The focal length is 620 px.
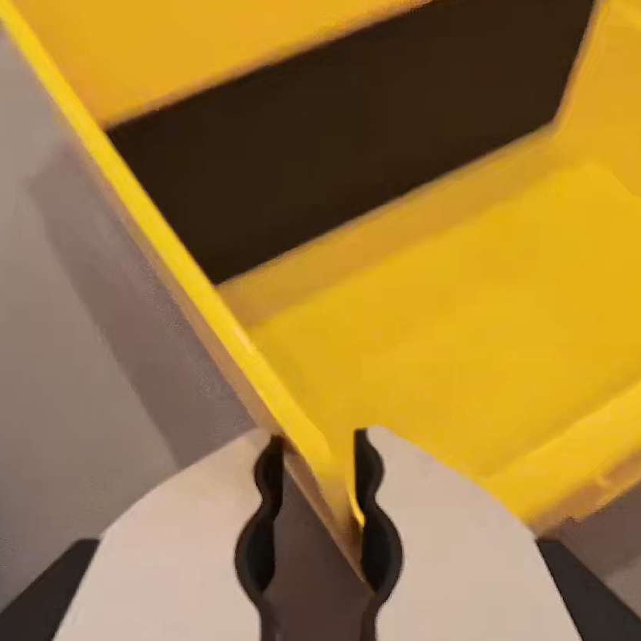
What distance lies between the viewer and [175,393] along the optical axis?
0.229 meters

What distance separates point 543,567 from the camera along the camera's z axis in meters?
0.082

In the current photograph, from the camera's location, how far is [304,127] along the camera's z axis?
225 millimetres

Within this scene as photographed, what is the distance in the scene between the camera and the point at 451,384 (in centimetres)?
21.8

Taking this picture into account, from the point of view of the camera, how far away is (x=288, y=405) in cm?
11.8

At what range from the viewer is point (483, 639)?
0.069 metres
